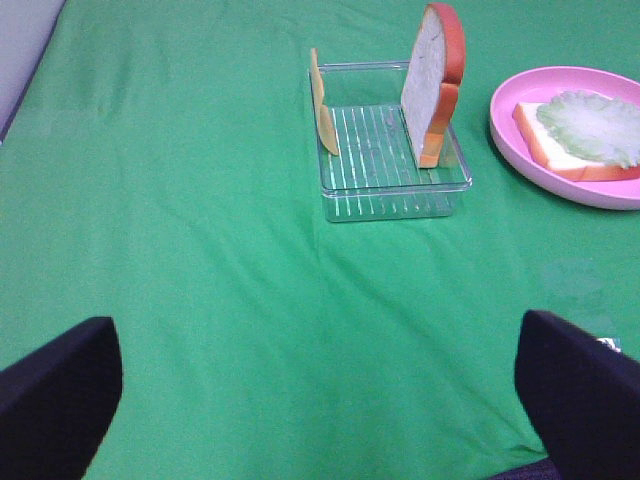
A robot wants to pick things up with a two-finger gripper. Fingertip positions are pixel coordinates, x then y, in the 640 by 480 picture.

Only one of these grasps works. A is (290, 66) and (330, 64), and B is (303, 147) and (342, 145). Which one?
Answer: B

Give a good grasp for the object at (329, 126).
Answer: [[295, 119], [341, 112]]

